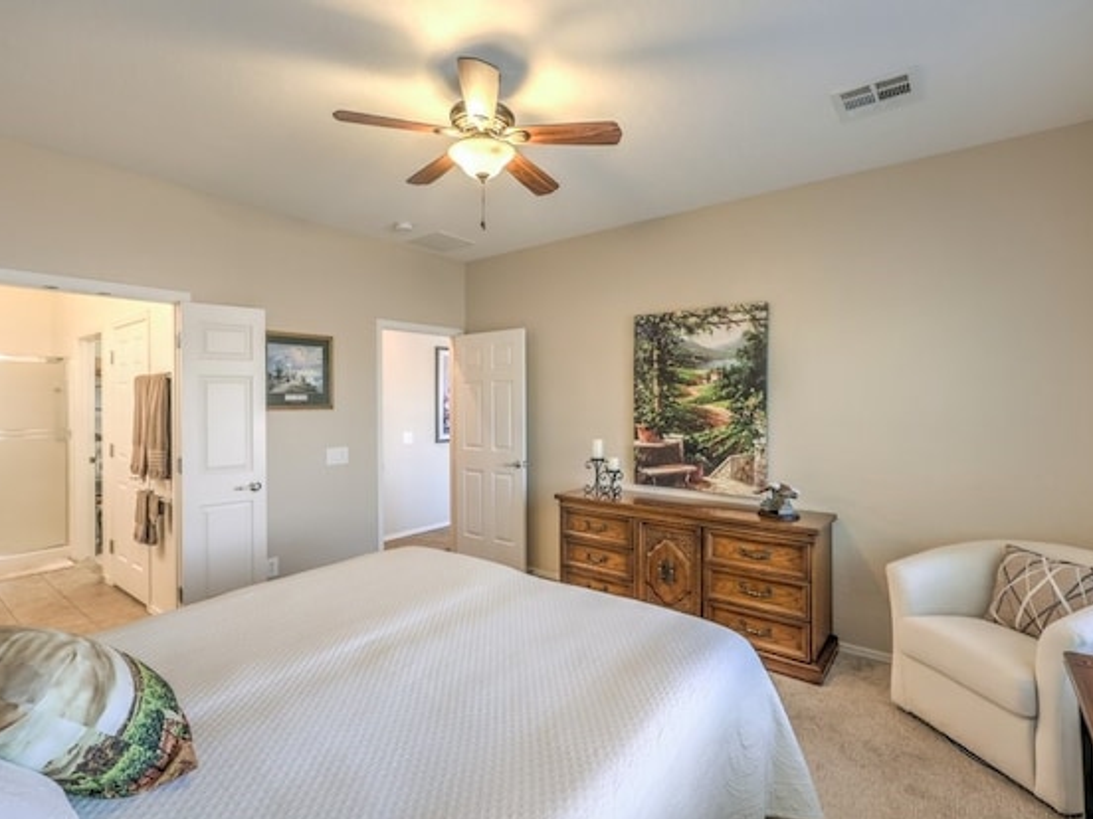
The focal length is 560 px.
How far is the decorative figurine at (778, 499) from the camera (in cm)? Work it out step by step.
Edge pixels: (758, 511), (798, 511)
Physical size ≈ 22.3 cm
Apparent size = 798 - 758 = 40 px
Distance from the camera = focal length × physical size / apparent size = 560 × 22.3 / 40 = 312.2 cm
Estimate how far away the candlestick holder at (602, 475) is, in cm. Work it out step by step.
Edge pixels: (604, 456), (604, 499)
Physical size ≈ 30.5 cm
Apparent size = 499 - 456 = 43 px
Distance from the camera = focal length × physical size / apparent size = 560 × 30.5 / 43 = 397.2 cm
